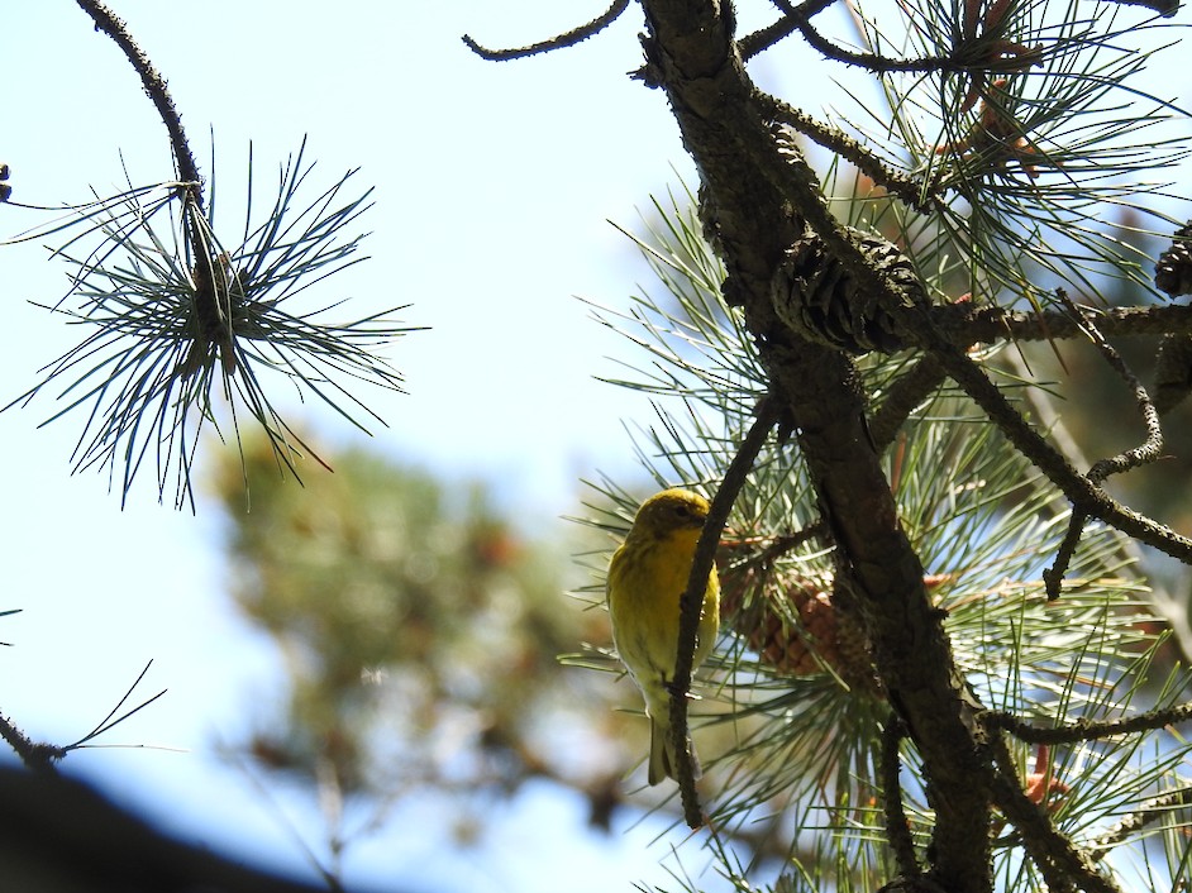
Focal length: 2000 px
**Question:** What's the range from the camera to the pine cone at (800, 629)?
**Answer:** 27.4 inches

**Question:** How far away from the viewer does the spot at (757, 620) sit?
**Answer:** 28.2 inches

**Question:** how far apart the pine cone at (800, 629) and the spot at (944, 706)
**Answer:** 4.7 inches

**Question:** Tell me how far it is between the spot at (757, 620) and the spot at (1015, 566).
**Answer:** 4.1 inches

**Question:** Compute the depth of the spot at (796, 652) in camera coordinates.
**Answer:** 28.4 inches

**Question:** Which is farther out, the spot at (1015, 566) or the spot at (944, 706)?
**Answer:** the spot at (1015, 566)

